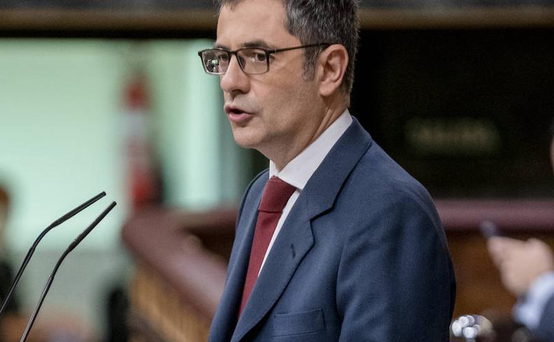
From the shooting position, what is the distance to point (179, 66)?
15753 millimetres

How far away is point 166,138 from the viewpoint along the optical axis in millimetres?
15574

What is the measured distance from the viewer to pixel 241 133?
339cm

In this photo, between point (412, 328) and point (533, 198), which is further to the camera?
point (533, 198)

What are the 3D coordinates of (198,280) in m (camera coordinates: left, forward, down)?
(0.23, 6.89, 0.32)

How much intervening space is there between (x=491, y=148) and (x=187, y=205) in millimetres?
2072

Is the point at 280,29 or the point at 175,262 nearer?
the point at 280,29

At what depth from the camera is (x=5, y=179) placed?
13205 mm

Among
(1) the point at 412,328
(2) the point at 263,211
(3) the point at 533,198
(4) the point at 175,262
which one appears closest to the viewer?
(1) the point at 412,328

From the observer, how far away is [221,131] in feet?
49.7

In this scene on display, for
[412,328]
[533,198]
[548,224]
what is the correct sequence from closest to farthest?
[412,328] → [548,224] → [533,198]

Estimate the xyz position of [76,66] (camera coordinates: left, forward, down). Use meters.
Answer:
(1.30, 15.11, -0.68)

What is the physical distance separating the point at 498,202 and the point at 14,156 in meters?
4.47

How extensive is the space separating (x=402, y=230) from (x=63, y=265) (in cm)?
1210

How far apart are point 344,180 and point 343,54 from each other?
0.22 m

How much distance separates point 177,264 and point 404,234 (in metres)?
4.52

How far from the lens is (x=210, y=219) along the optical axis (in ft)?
33.6

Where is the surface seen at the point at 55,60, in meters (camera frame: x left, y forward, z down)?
(1.42, 14.92, -0.71)

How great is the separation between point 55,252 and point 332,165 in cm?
1147

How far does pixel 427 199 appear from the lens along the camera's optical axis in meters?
3.22

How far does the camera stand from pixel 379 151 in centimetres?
338

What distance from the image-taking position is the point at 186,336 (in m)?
7.32

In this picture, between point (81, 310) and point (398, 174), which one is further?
point (81, 310)
